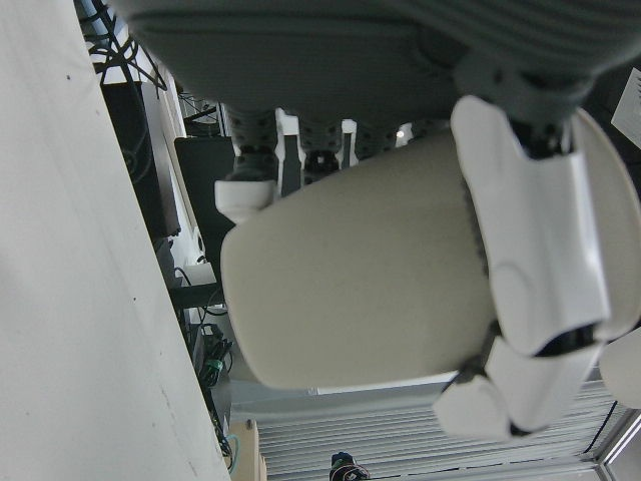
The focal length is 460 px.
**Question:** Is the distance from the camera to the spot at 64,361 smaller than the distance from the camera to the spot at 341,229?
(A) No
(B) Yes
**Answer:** A

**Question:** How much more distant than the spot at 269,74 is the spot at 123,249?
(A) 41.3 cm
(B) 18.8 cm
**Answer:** A

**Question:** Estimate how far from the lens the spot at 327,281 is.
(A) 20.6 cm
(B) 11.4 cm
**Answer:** B

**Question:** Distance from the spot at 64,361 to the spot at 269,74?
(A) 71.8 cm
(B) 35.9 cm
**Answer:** B

